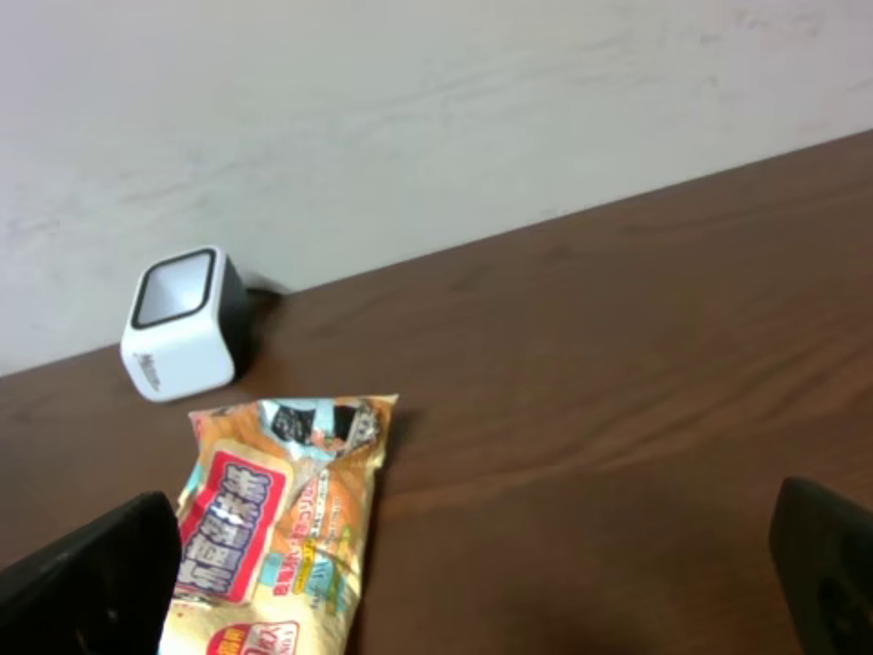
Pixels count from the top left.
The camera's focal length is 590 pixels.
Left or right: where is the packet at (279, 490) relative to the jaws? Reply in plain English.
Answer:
The packet at (279, 490)? left.
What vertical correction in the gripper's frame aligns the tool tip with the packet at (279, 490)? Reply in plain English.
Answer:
It's 13.9 centimeters down in the gripper's frame.
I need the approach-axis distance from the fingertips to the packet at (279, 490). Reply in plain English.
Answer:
Something like 17.6 centimeters.
